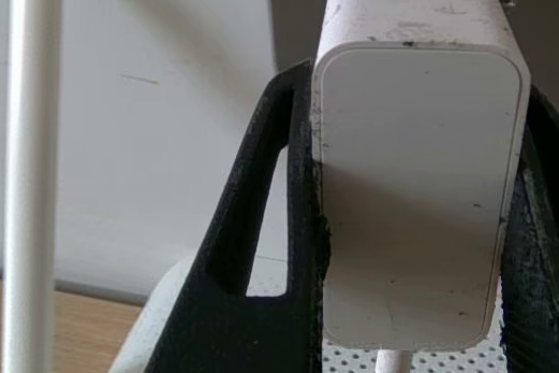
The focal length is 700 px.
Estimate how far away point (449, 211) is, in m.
0.105
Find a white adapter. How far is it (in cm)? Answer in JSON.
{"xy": [420, 68], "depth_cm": 9.3}
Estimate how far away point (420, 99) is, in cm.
9.6
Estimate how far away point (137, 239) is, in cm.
26.0
